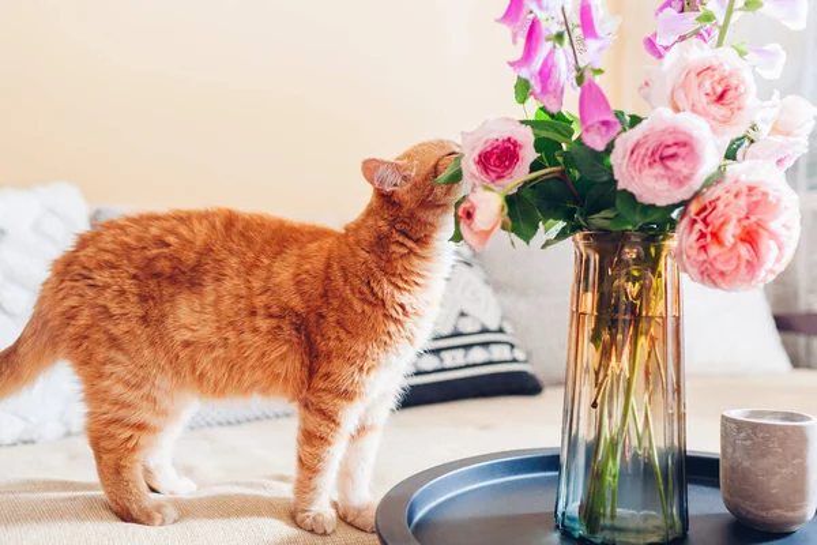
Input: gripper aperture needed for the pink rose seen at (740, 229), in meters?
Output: 0.10 m
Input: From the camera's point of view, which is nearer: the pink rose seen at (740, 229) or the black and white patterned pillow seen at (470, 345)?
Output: The pink rose
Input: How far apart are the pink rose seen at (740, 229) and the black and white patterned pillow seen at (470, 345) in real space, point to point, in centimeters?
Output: 78 cm
